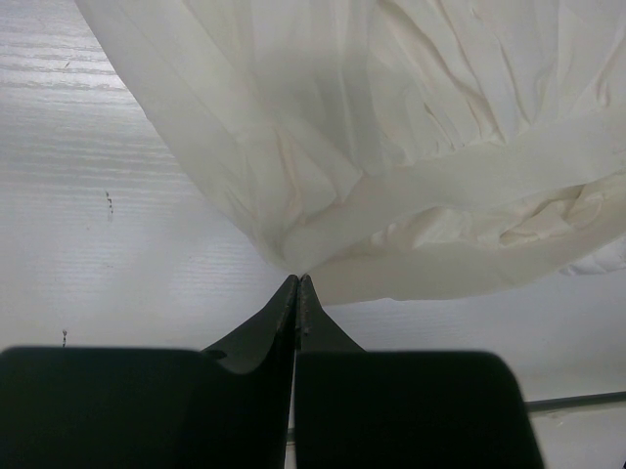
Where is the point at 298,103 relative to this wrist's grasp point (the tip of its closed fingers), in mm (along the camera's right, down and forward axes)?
(-1, -83, 38)

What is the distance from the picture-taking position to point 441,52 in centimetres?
19.2

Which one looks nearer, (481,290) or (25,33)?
(25,33)

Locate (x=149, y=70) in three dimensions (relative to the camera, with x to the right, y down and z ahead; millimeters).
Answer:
(-78, -79, 181)

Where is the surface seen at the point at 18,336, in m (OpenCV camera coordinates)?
(-0.168, 0.056, 0.217)

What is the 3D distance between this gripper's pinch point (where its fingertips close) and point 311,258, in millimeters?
59

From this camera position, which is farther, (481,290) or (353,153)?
(481,290)

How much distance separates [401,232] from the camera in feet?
0.717

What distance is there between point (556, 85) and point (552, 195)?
6.2cm

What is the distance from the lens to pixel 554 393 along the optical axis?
32.3cm

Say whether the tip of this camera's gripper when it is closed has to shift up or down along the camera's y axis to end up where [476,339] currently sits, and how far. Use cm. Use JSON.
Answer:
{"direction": "down", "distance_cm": 5.9}

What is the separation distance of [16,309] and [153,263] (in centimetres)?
7.8

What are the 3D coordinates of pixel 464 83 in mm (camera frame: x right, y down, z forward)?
(79, -81, 199)

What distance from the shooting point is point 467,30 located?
19.2cm

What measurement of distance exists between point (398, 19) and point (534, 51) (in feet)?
0.256

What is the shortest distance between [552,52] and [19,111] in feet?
0.895

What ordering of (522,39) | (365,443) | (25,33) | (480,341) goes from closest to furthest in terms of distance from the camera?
(365,443)
(25,33)
(522,39)
(480,341)

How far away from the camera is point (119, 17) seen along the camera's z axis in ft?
0.562

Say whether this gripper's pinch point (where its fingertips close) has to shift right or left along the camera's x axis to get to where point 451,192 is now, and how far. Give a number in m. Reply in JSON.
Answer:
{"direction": "right", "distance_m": 0.082}

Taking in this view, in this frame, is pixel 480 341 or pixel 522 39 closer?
pixel 522 39

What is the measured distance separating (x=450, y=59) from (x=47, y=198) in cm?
21.9

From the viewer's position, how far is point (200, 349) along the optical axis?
0.242 meters

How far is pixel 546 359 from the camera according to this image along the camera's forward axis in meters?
0.308

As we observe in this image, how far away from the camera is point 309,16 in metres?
0.176

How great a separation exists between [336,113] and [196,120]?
7.0cm

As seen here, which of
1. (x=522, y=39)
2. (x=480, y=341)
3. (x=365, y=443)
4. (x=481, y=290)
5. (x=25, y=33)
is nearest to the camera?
(x=365, y=443)

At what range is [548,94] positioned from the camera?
211 mm
